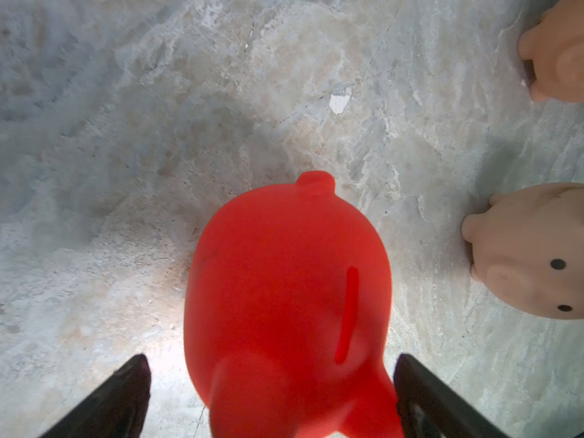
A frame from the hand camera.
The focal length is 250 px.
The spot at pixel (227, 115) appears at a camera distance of 6.6 inches.
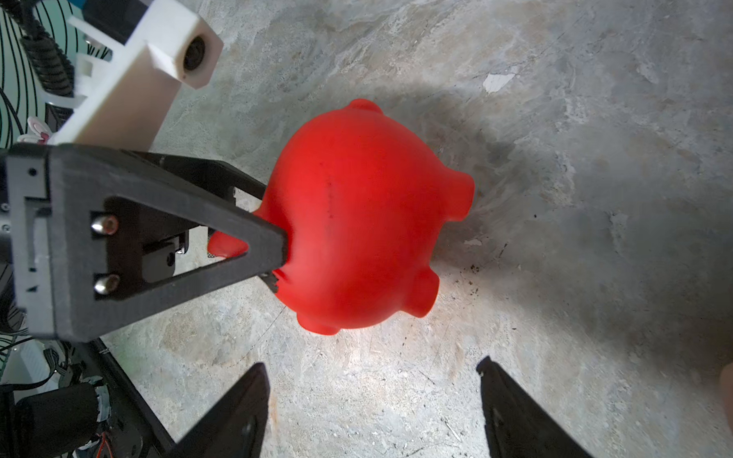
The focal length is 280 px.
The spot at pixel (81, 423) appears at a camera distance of 11.8 inches.
